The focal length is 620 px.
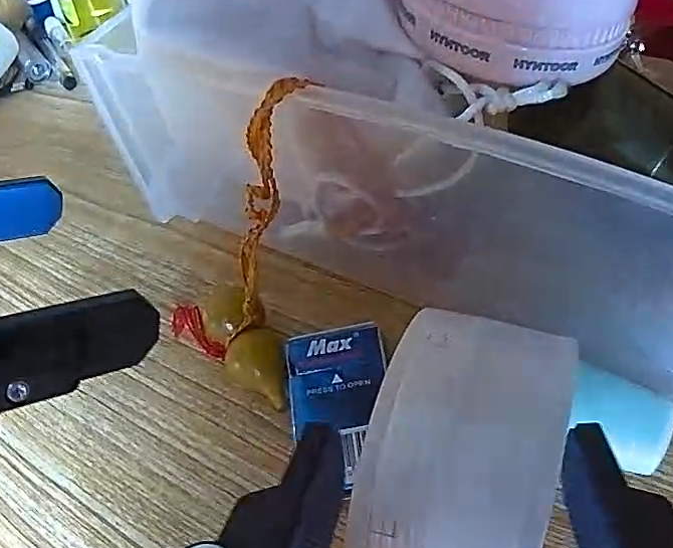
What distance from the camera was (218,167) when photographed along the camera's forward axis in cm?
18.5

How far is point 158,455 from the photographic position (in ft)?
0.56

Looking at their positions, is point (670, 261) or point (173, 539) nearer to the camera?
point (670, 261)

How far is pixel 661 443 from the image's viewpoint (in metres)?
0.13

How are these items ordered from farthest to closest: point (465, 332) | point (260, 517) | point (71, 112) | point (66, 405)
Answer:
point (71, 112) → point (66, 405) → point (465, 332) → point (260, 517)

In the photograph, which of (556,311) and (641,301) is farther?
(556,311)

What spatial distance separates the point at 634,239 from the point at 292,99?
7.9cm

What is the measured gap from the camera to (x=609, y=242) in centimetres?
11.4

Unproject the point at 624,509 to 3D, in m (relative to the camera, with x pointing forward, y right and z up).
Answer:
(0.079, 0.041, -0.035)

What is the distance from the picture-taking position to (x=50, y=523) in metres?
0.16

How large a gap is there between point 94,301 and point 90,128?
0.19 meters

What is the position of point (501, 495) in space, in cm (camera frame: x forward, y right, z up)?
(8.7, 2.4, -3.4)

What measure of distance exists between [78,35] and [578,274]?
0.34 metres

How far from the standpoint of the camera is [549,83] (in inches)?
5.36

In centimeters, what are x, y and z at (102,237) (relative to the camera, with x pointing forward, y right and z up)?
(23.5, -9.4, 1.4)

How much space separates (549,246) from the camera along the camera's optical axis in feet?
0.42

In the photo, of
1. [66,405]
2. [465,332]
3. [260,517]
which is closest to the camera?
[260,517]

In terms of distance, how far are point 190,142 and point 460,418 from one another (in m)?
0.12

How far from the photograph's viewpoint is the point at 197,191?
0.681ft

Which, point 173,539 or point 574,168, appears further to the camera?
point 173,539

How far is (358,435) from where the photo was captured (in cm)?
15.4

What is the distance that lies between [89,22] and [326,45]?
26.0 centimetres

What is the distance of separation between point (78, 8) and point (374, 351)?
29.3 cm
